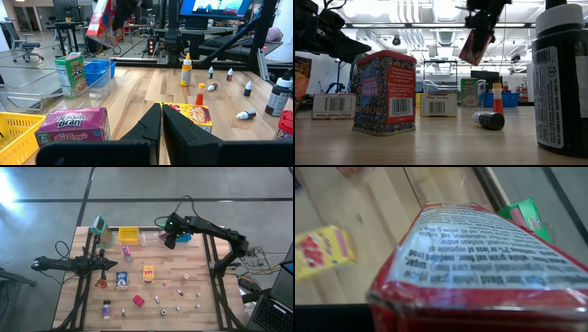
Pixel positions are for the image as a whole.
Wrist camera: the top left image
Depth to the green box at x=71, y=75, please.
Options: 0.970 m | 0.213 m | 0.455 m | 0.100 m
0.455 m
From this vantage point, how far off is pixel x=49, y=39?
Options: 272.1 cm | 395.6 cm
395.6 cm
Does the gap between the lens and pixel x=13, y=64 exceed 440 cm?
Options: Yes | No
No
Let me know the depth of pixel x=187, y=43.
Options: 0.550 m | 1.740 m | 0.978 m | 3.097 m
0.978 m
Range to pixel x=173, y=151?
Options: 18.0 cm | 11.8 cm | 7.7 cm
7.7 cm
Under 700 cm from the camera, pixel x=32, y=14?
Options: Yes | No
Yes
